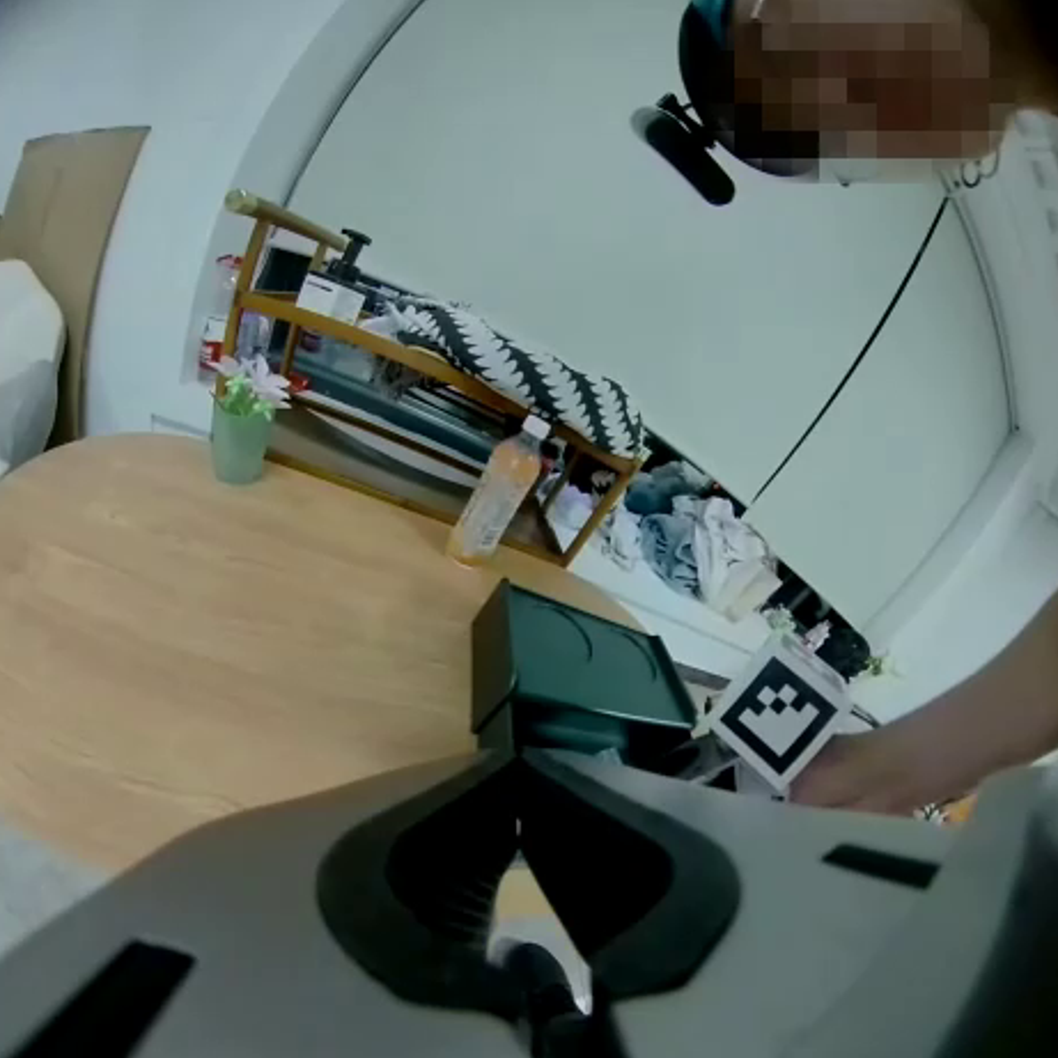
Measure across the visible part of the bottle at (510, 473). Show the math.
Actual span ≈ 22.2 cm
Opposite edges: (463, 564), (540, 418)
Span in the image = sqrt((540 - 463)^2 + (564 - 418)^2) = 165 px
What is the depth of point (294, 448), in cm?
52.1
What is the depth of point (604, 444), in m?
0.501
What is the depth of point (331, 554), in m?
0.377
